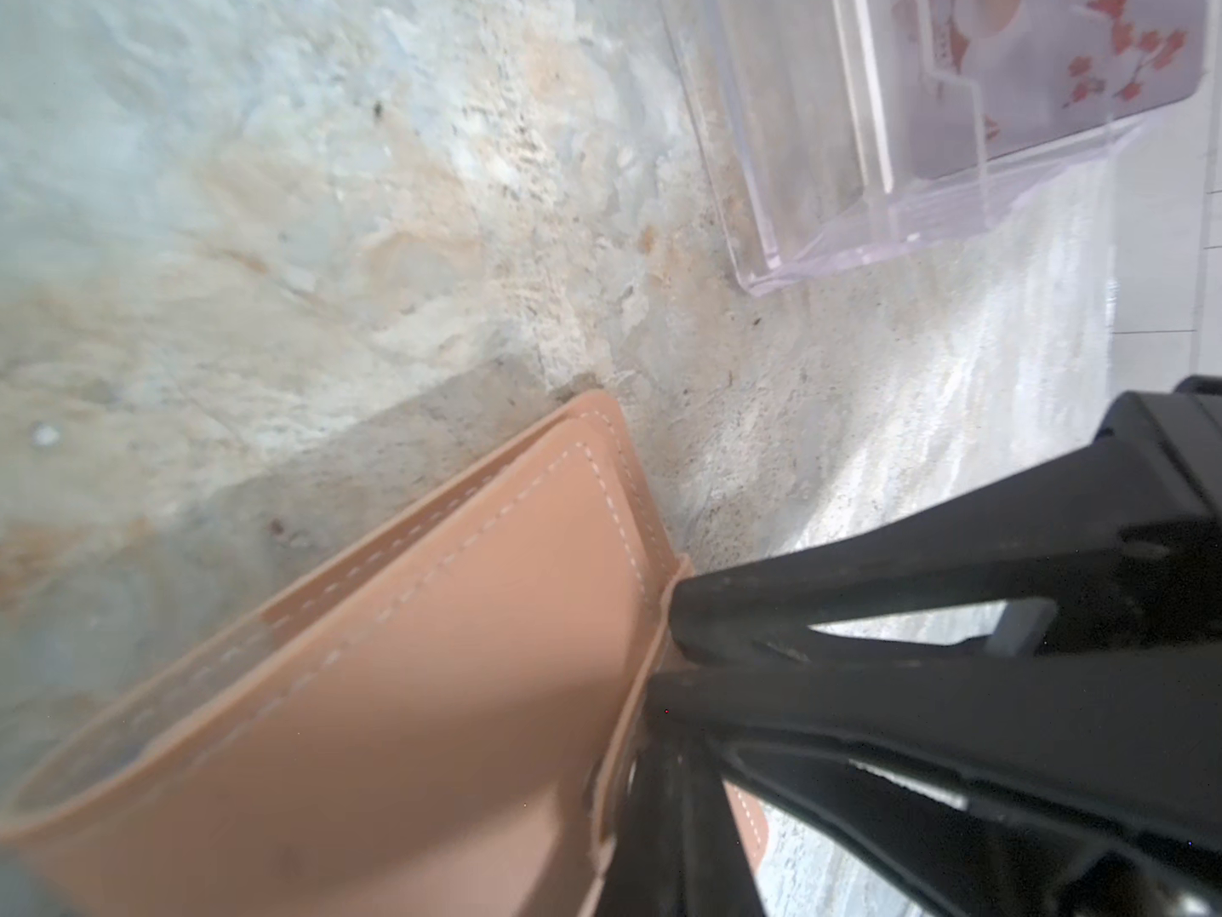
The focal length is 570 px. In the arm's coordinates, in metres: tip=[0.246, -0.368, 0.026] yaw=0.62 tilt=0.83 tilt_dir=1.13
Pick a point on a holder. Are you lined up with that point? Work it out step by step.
Holder: at (413, 690)
Spot straight below the gripper: (638, 730)
Gap right in the picture ≈ -0.038 m
Gap up in the picture ≈ 0.021 m
Picture right, in the arm's axes = (cos(yaw), sin(yaw)) = (cos(0.62), sin(0.62)) = (0.814, 0.581)
Picture up, in the arm's axes = (-sin(yaw), cos(yaw)) = (-0.581, 0.814)
Move = gap right × picture right + gap up × picture up = -0.038 × (0.814, 0.581) + 0.021 × (-0.581, 0.814) = (-0.043, -0.005) m
New position = tip + move = (0.246, -0.368) + (-0.043, -0.005) = (0.203, -0.373) m
Distance to move = √((-0.043)² + (-0.005)²) = 0.043 m
Lined up (within 0.02 m)? 0.043 ≥ 0.02, so no
